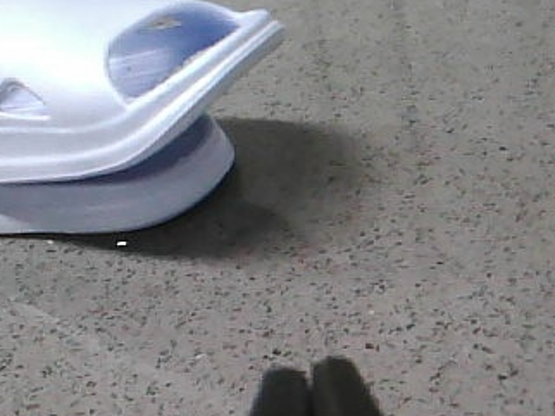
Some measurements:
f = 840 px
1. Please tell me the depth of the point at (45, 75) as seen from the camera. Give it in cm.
I'd say 30.4 centimetres.
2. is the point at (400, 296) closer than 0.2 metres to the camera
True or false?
false
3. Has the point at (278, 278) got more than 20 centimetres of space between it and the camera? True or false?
true
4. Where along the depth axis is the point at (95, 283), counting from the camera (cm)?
I'd say 33.9 centimetres.
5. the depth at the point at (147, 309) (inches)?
Around 12.6 inches.
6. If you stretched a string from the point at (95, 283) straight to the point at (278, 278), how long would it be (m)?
About 0.077 metres.
